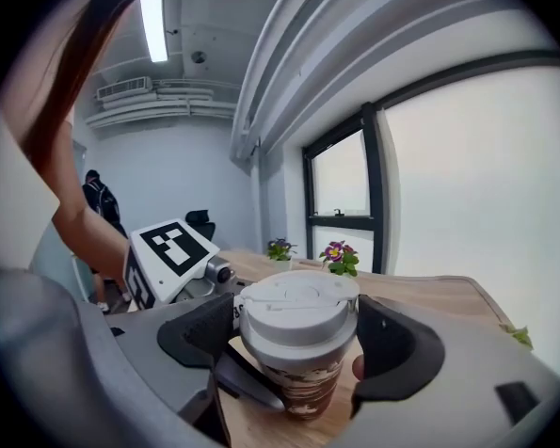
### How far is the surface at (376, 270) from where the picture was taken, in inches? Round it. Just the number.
33

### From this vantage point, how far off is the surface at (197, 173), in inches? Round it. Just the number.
84

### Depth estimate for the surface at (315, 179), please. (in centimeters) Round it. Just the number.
156

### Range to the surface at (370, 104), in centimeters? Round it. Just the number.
73

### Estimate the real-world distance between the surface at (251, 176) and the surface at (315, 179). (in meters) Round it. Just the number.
1.01

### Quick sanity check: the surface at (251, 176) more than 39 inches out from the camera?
Yes

